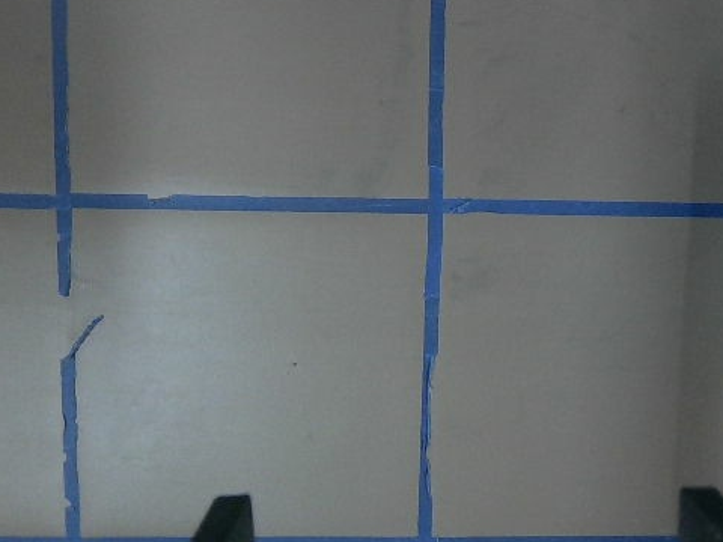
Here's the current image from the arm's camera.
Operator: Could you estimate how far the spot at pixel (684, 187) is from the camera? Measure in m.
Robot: About 0.462 m from the camera.
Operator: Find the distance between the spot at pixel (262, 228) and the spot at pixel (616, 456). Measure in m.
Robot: 0.295 m or so.
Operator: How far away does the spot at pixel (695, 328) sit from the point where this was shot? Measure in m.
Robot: That's 0.475 m.
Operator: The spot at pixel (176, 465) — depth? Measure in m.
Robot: Looks like 0.500 m.
